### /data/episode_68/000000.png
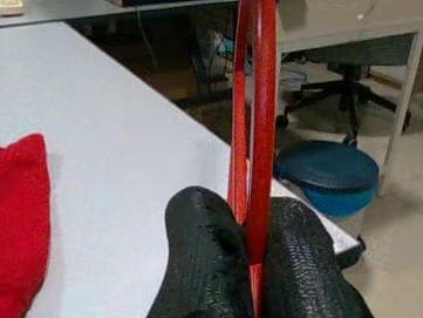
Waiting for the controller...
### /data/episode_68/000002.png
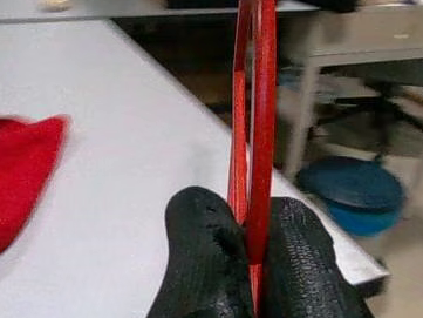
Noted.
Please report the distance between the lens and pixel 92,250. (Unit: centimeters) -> 29.6cm.
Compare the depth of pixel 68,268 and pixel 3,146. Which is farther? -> Pixel 3,146.
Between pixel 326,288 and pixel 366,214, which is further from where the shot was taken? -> Pixel 366,214.
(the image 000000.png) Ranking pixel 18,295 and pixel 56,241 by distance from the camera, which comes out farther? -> Pixel 56,241.
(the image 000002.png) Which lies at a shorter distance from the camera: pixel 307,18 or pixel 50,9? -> Pixel 50,9.
